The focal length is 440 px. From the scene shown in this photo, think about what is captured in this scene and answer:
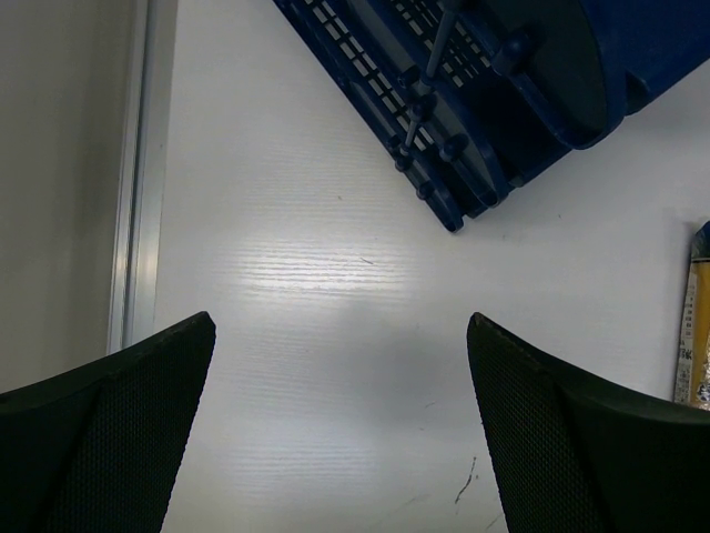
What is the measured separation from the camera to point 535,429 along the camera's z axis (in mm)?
90

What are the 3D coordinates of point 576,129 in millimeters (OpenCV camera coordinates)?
(77, -49, 150)

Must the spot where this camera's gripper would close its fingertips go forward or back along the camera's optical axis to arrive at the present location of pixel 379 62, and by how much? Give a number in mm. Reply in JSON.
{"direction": "forward", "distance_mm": 108}

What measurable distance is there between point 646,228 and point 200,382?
1.241 ft

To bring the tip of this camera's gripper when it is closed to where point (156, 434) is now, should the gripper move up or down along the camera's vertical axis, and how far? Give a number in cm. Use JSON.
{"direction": "down", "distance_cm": 2.4}

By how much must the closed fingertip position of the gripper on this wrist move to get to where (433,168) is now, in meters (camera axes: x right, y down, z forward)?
(0.063, -0.092, 0.170)

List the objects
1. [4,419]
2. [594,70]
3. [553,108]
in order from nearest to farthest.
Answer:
[4,419] → [594,70] → [553,108]

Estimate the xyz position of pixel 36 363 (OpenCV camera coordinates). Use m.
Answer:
(-0.269, 0.079, 0.364)

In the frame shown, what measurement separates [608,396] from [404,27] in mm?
194

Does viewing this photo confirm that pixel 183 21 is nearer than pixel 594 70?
No

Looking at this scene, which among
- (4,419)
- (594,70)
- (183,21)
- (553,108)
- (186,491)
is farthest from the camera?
(183,21)

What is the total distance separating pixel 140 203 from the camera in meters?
0.371

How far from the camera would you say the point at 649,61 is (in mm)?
140

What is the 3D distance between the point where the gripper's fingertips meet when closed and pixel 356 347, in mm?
215

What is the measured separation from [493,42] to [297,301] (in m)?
0.252

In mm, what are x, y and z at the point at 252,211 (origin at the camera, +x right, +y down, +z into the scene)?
(-87, -50, 368)

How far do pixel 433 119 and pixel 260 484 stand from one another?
307 millimetres

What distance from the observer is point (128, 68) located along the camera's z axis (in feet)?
1.257

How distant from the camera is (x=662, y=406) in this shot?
0.071 metres

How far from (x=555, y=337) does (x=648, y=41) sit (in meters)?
0.262

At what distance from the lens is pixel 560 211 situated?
36.5 cm

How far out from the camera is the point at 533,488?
0.091 meters

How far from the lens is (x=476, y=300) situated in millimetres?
361

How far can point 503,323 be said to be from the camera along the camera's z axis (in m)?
0.360

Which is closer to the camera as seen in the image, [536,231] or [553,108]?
[553,108]

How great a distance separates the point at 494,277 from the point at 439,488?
0.178 m

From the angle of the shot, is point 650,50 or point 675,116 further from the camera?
point 675,116
